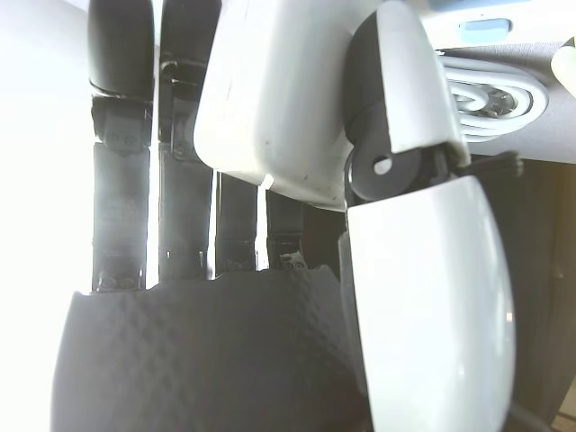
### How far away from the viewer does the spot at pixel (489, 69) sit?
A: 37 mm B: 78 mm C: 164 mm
C: 164 mm

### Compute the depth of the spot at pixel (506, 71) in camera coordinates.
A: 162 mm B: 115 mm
A: 162 mm

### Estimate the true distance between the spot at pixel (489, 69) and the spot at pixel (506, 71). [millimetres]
10 mm

